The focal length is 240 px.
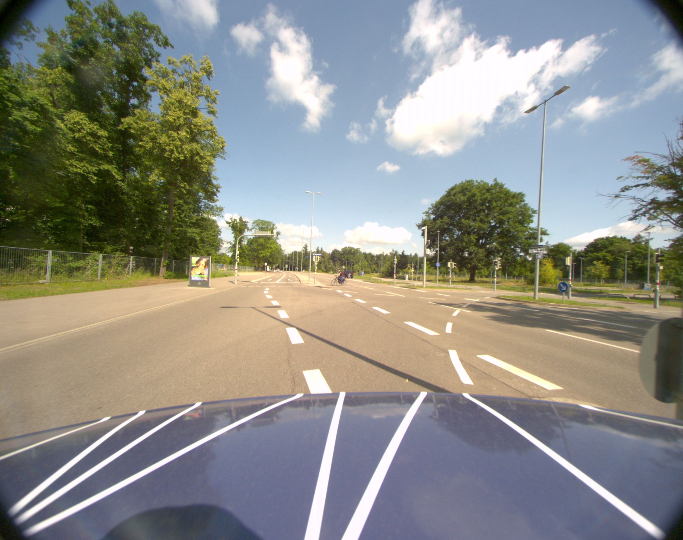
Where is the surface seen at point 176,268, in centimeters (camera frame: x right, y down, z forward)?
(-2118, -58, 3045)

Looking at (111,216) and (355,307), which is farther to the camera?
(111,216)

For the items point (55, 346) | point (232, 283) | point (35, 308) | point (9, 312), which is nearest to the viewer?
point (55, 346)

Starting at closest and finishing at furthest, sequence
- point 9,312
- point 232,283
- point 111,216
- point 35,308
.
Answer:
1. point 9,312
2. point 35,308
3. point 111,216
4. point 232,283

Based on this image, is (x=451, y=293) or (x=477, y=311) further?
(x=451, y=293)

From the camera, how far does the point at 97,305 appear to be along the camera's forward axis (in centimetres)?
968

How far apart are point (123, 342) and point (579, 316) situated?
15637 mm

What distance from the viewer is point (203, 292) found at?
16475 mm

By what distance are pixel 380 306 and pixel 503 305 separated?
6.85m

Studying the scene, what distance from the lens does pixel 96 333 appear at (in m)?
6.11

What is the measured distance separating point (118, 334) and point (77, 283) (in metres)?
14.4

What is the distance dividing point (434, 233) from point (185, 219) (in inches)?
1601

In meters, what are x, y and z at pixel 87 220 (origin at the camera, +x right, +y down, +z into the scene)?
(-19.05, -3.86, 17.88)

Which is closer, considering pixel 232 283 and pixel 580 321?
pixel 580 321

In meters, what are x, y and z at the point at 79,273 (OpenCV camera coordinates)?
(-19.19, 0.07, 17.49)

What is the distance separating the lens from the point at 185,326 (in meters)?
7.12

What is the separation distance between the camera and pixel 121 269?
20101 mm

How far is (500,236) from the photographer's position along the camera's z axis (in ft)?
148

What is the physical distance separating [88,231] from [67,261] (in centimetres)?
519

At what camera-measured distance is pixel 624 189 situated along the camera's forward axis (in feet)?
74.8

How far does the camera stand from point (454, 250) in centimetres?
4175

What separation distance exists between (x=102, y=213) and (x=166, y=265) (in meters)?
5.77

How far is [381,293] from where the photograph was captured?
18576 mm
